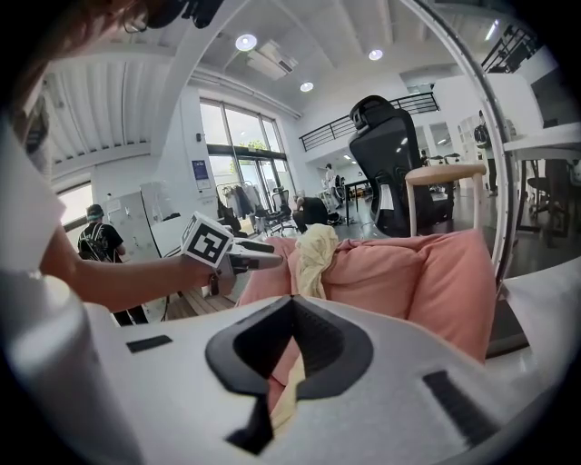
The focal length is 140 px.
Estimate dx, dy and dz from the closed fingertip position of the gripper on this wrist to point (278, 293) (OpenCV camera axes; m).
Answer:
(-0.040, 0.171, 0.342)

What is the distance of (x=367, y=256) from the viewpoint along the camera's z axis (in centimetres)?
29.7

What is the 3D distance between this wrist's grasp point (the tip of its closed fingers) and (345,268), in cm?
25.8

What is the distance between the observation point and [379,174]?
752 millimetres

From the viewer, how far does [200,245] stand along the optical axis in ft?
0.652

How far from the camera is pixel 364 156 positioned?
79.6 cm

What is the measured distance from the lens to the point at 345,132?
4881mm

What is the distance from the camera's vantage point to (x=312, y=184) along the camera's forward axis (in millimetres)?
6519

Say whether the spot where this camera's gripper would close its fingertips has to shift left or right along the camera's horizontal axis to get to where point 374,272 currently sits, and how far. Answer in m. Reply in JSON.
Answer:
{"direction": "right", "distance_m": 0.189}

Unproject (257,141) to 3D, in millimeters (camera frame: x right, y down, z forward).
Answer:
(-1257, -3222, 4443)

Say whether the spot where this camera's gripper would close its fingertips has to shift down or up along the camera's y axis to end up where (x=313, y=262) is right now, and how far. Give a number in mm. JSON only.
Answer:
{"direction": "down", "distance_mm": 37}

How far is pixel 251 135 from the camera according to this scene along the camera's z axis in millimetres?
4216

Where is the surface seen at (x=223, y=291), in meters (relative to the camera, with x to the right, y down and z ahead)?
(-0.138, 0.127, 0.247)

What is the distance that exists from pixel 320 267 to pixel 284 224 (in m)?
3.573

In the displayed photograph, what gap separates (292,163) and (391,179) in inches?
213.56

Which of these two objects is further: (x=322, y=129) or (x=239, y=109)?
(x=322, y=129)

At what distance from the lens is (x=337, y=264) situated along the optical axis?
339 mm

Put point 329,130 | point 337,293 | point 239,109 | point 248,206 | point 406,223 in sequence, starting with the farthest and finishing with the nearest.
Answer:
point 329,130, point 239,109, point 248,206, point 406,223, point 337,293

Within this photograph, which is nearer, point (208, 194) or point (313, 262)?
point (313, 262)

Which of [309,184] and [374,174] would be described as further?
[309,184]

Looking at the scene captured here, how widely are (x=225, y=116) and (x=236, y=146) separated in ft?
3.702

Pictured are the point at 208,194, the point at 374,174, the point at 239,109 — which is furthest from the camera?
the point at 239,109

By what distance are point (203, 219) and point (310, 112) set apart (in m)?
7.464

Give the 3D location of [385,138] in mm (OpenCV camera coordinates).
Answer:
(519, -504, 592)

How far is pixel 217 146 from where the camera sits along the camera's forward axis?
312.1cm

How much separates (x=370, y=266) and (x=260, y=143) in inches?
220.61

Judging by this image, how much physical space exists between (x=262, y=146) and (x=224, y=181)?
230.5 centimetres
